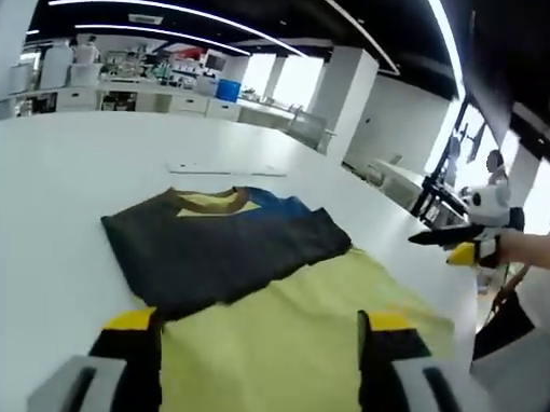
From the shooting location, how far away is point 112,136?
453mm

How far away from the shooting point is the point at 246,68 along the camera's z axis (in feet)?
20.981

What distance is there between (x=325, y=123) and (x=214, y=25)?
4.901 m

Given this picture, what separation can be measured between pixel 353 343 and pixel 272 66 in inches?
287.75

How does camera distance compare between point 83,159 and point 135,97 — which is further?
point 135,97

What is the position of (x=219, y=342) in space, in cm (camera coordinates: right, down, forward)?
(-4.0, 10.3, 14.5)

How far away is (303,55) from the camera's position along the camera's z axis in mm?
5395

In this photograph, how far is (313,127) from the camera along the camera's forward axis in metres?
2.884

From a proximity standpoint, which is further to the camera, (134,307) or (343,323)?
(343,323)

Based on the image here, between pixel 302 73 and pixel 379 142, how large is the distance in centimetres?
285.1

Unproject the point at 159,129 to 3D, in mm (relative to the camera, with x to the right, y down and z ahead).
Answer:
(-347, -236, 598)

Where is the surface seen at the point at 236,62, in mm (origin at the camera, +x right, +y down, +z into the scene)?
(-1168, -4797, 6368)

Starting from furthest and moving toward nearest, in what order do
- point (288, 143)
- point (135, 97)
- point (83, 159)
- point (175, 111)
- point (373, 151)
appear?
point (373, 151) > point (135, 97) > point (175, 111) > point (288, 143) > point (83, 159)

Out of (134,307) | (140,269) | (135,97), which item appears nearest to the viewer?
(134,307)

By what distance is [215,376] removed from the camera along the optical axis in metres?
0.118

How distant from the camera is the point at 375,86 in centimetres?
457.0

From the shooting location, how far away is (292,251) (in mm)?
284

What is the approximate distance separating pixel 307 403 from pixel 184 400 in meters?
0.090

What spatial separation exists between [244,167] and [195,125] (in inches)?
14.80

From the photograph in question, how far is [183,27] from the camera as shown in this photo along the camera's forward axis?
472.9 centimetres

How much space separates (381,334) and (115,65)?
6588 millimetres

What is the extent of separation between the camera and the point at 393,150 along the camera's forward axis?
4488 mm

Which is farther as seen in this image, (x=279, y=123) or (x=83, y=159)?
(x=279, y=123)
